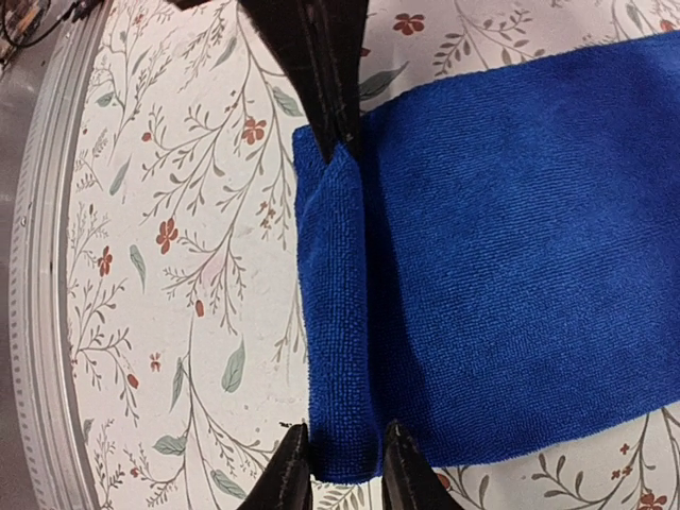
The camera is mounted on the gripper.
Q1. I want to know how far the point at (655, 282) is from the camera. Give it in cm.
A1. The depth is 9.3 cm.

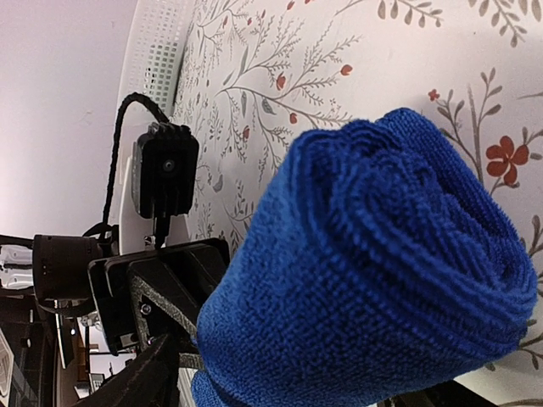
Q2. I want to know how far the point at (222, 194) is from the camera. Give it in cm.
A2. The depth is 24.4 cm.

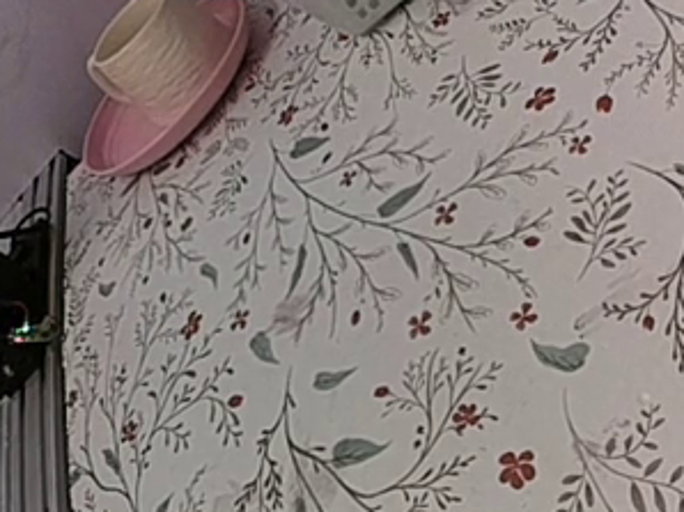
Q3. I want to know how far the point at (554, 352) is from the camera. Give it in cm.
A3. The depth is 30.9 cm.

